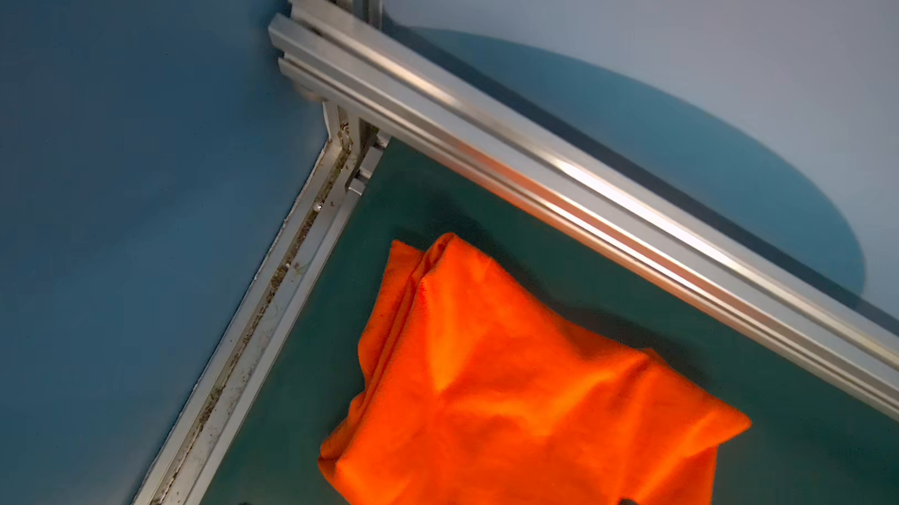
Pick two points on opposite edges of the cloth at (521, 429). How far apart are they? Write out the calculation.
True size: about 25.1 cm
Endpoints: (362, 368), (709, 503)
Size in the image = sqrt((709 - 362)^2 + (503 - 368)^2) = 372 px
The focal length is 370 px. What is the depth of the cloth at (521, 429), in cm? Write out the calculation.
Distance from the camera = focal length * true size / size in the image = 370 * 25.1 / 372 = 25.0 cm
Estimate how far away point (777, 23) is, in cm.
13.7
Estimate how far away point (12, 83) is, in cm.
9.8
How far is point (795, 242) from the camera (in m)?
0.23
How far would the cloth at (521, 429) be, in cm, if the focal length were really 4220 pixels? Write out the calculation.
Distance from the camera = focal length * true size / size in the image = 4220 * 25.1 / 372 = 284.7 cm
